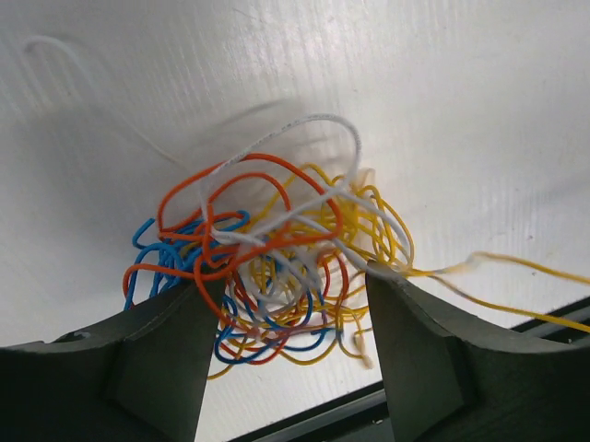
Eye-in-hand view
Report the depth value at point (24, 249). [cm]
13.4 centimeters.
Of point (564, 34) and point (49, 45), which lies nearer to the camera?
Point (49, 45).
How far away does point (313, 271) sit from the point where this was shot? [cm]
15.1 centimeters.
